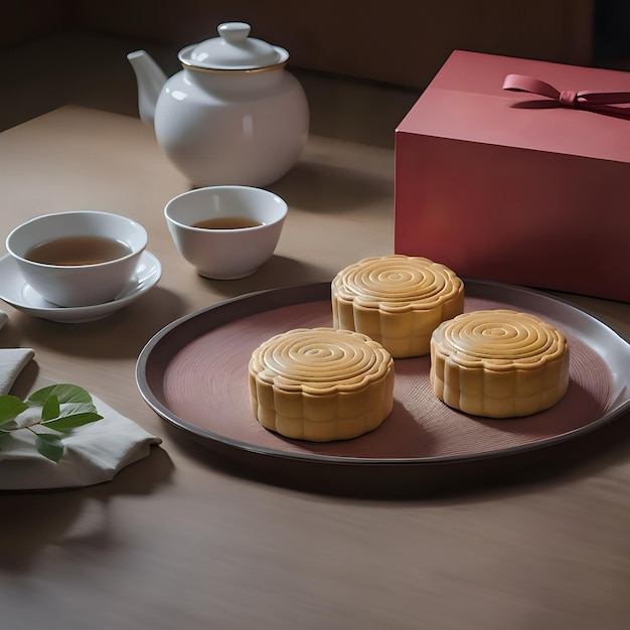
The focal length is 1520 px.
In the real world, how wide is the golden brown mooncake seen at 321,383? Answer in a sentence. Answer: In reality, the golden brown mooncake seen at 321,383 is 0.084 m wide.
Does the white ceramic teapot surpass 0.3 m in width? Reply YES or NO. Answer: NO
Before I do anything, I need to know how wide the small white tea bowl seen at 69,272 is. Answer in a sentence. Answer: The estimated width of the small white tea bowl seen at 69,272 is 0.088 m.
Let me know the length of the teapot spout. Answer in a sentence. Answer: The real-world length of the teapot spout comes to approximately 0.062 m.
